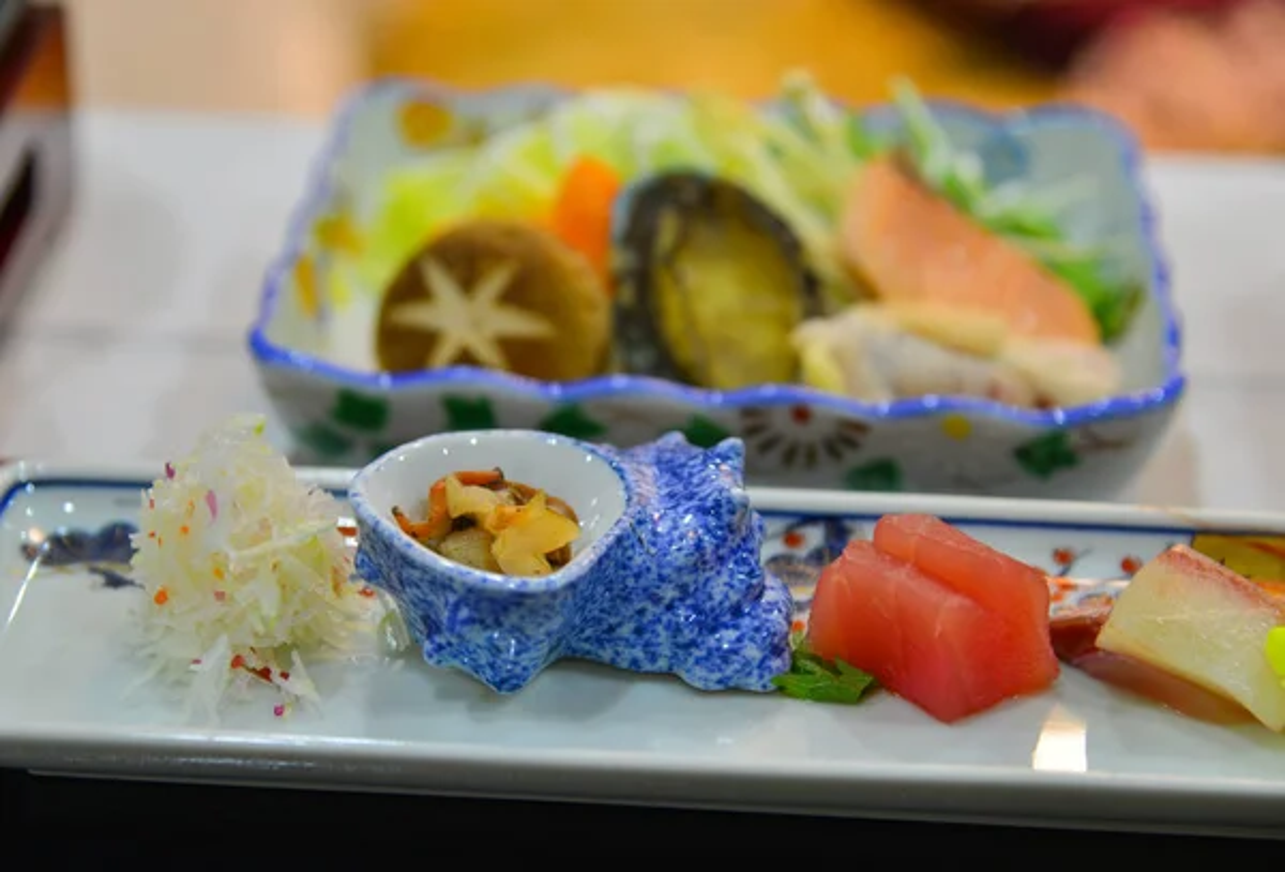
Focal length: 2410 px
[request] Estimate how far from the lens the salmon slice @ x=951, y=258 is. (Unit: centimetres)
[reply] about 58.8 centimetres
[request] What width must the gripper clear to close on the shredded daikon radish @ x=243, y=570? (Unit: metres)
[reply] about 0.039 metres
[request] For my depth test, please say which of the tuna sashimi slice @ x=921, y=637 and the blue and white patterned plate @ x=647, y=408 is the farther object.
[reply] the blue and white patterned plate
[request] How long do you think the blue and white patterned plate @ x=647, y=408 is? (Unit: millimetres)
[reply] about 201 millimetres
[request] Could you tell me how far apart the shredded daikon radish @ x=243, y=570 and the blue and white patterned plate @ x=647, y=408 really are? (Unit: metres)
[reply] about 0.108 metres
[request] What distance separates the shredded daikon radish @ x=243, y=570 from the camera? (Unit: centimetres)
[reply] about 44.9 centimetres
